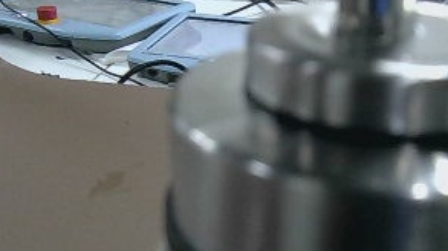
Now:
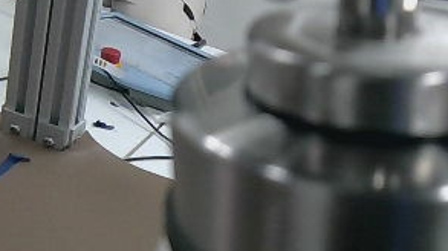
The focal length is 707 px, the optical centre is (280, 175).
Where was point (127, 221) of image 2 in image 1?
[38, 118]
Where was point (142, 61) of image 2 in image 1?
[83, 13]
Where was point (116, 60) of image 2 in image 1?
[54, 15]
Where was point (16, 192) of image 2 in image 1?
out of view
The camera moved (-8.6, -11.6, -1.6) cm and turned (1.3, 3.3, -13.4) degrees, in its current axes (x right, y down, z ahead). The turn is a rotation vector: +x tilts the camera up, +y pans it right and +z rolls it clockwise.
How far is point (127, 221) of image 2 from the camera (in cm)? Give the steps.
Match in image 1: (38, 118)
Lens distortion: small
With the camera's turn undone = (38, 118) rotated by (-1.3, -3.3, 13.4) degrees = (11, 73)
Parallax in y = 73 - 221 = -148 px
Pixels from centre = 73 - 175 = -102 px
Depth = (focal length * move down - pixels from centre * move ahead) / parallax = (707 * (-11.6) - (-102) * (-1.6)) / (-148) = (-8201.2 - 163.2) / (-148) = -8364.4 / (-148) = 56.5 cm
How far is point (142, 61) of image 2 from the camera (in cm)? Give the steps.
Match in image 1: (83, 13)
Lens distortion: small
With the camera's turn undone = (83, 13) rotated by (-1.3, -3.3, 13.4) degrees = (82, -19)
Parallax in y = -19 - 61 = -80 px
Pixels from centre = -19 - 175 = -194 px
Depth = (focal length * move down - pixels from centre * move ahead) / parallax = (707 * (-11.6) - (-194) * (-1.6)) / (-80) = (-8201.2 - 310.4) / (-80) = -8511.6 / (-80) = 106.4 cm
